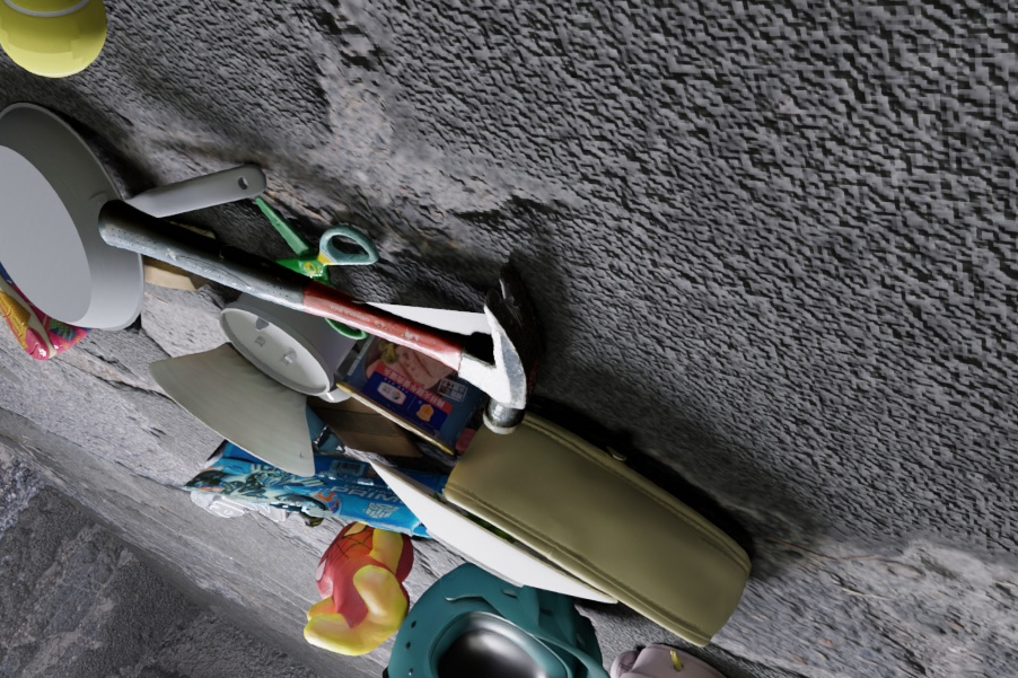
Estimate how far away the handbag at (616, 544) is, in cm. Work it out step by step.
Opposite edges: (471, 440), (740, 601)
Actual size parallel to the image plane ≈ 23.8 cm
Size in pixels = √((740 - 471)² + (601 - 440)²) = 313 px
Focal length ≈ 1040 px
Depth = focal length · actual size / size in pixels = 1040 · 23.8 / 313 = 79.1 cm
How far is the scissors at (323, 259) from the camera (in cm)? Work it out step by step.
Opposite edges: (255, 205), (364, 334)
Actual size parallel to the image plane ≈ 11.9 cm
Size in pixels = √((364 - 255)² + (334 - 205)²) = 169 px
Depth = focal length · actual size / size in pixels = 1040 · 11.9 / 169 = 73.2 cm
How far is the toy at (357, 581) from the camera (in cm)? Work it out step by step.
Opposite edges: (378, 528), (348, 656)
Actual size parallel to the image plane ≈ 15.2 cm
Size in pixels = √((378 - 348)² + (656 - 528)²) = 131 px
Depth = focal length · actual size / size in pixels = 1040 · 15.2 / 131 = 120.7 cm
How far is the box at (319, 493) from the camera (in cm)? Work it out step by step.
Opposite edges: (184, 486), (424, 527)
Actual size parallel to the image plane ≈ 24.0 cm
Size in pixels = √((424 - 184)² + (527 - 486)²) = 243 px
Depth = focal length · actual size / size in pixels = 1040 · 24.0 / 243 = 102.7 cm
